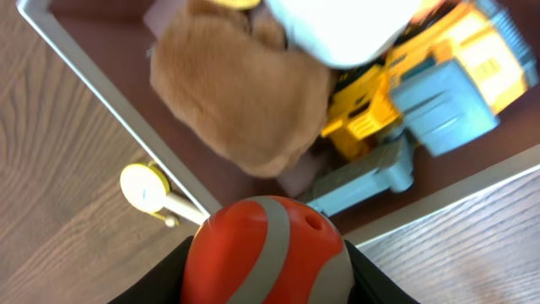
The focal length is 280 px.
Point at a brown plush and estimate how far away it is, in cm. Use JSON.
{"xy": [245, 88], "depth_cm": 12.9}
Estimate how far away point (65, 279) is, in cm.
36.7
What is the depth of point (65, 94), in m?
0.251
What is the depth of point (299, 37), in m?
0.134
